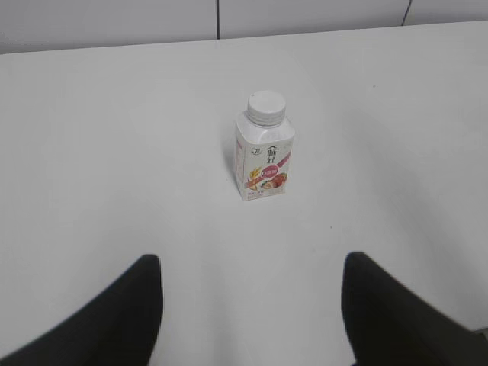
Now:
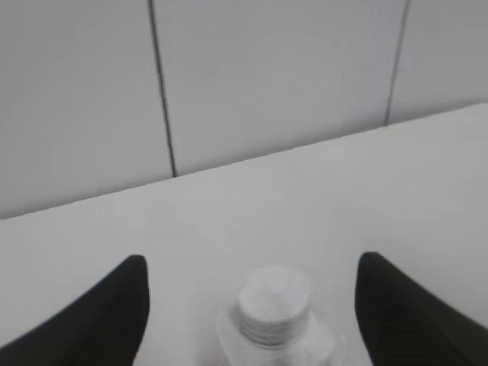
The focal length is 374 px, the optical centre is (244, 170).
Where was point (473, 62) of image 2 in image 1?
out of view
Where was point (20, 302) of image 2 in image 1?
[141, 104]
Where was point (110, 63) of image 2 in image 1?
out of view
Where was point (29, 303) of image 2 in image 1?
[146, 106]
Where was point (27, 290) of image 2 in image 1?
[144, 99]
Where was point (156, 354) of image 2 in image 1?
[216, 146]
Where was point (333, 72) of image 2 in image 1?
out of view
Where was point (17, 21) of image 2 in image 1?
out of view
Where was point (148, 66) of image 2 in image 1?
out of view
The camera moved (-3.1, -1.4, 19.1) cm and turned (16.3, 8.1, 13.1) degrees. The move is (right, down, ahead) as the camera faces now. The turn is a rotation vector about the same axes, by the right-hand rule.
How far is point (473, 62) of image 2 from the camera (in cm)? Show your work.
Same point in image 1: out of view, so can't triangulate
Estimated depth ≈ 67.0 cm
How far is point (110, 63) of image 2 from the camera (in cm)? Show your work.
Same point in image 1: out of view, so can't triangulate
Estimated depth ≈ 44.7 cm
